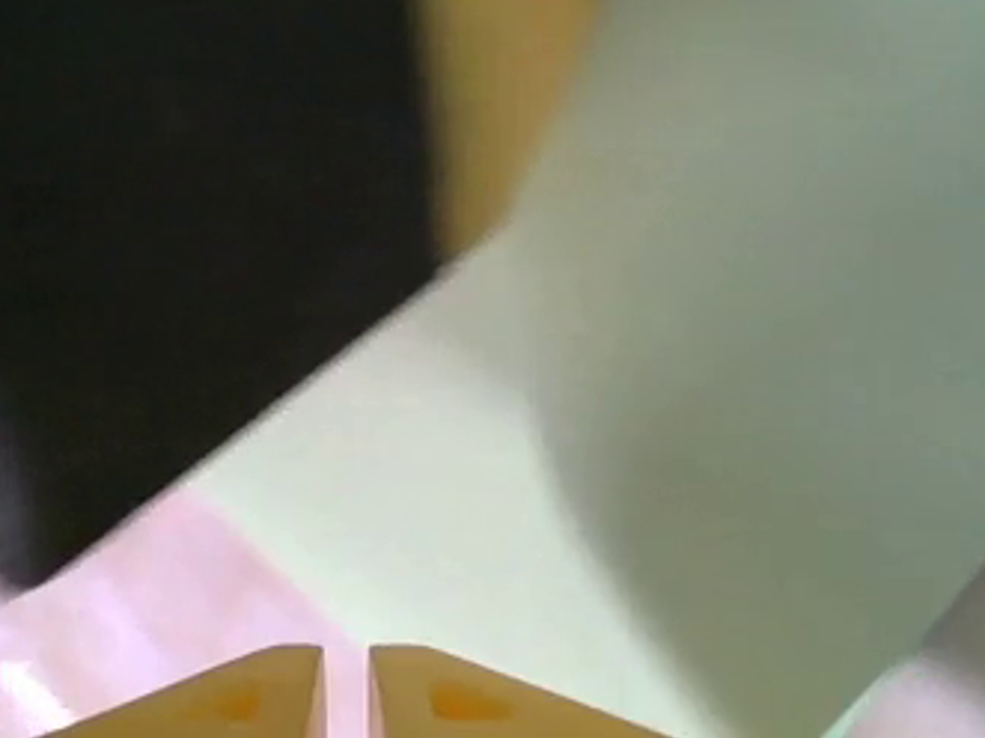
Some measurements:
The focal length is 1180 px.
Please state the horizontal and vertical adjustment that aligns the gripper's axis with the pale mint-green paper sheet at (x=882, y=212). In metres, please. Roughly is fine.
You'd move 0.04 metres right and 0.04 metres up.

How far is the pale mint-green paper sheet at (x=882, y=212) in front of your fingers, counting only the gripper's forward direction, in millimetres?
About 16 millimetres, forward only.

